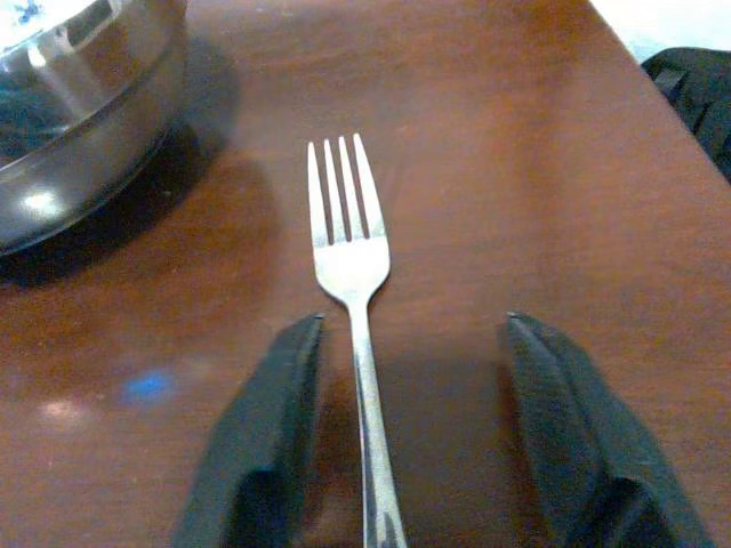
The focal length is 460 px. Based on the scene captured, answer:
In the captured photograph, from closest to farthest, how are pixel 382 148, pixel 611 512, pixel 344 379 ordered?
pixel 611 512
pixel 344 379
pixel 382 148

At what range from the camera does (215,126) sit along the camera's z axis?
0.180m

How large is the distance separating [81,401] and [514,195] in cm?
13.7

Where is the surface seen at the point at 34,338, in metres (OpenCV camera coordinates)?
(-0.097, 0.020, 0.136)

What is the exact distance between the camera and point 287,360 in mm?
85

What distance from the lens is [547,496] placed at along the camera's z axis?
0.080 meters

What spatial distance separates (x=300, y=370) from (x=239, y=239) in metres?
0.074

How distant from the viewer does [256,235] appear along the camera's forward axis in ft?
0.475

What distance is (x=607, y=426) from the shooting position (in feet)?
0.237

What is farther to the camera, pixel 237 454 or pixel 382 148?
pixel 382 148

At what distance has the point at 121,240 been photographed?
0.153 m

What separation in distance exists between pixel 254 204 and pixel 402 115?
2.53 inches

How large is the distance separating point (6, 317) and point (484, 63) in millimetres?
190

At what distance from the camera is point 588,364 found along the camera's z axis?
86 mm

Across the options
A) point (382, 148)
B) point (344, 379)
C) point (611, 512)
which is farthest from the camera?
point (382, 148)

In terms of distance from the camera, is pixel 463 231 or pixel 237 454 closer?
pixel 237 454

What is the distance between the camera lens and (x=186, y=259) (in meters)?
0.144

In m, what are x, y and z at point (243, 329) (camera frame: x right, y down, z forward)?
(-0.034, 0.017, 0.128)

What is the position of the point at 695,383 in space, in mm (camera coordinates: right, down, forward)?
(77, 27, 108)

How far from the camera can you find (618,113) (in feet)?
0.527

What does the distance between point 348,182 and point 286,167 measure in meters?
0.025

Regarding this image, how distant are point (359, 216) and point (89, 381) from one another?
0.089m

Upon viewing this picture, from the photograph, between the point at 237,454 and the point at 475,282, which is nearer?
the point at 237,454
